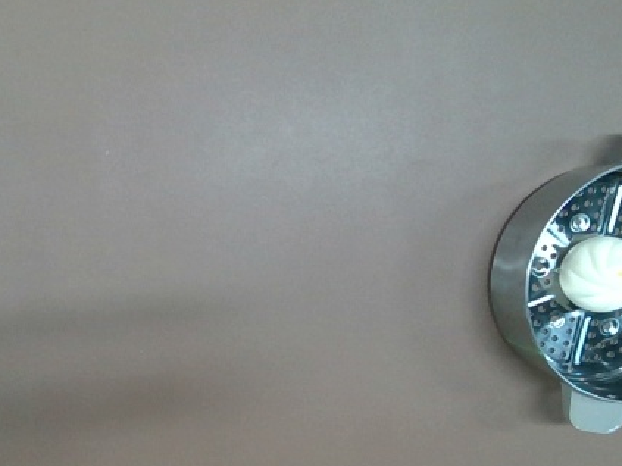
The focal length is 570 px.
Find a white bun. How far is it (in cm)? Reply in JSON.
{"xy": [600, 271], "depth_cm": 58.3}
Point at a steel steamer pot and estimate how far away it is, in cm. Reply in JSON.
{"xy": [518, 313], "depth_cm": 57.0}
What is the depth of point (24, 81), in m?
0.57
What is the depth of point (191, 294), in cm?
61.3
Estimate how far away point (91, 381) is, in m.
0.63
